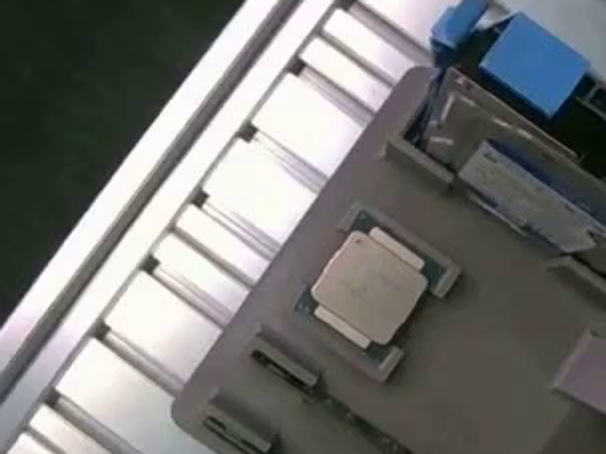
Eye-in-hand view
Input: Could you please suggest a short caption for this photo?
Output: Computer parts in a grey tray
Input: What's the 3D distance the point at (601, 160) to the point at (341, 425)? I need it in millimeters.
Output: 195
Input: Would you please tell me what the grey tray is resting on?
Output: The grey tray is resting on a row of metal rollers.
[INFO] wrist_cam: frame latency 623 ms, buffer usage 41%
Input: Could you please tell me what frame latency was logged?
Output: The logged frame latency was 623 ms.
Input: depth from camera for pixel (447, 451)
I need it in millimeters.
Output: 360
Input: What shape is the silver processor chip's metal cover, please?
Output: Roughly square with rounded corners
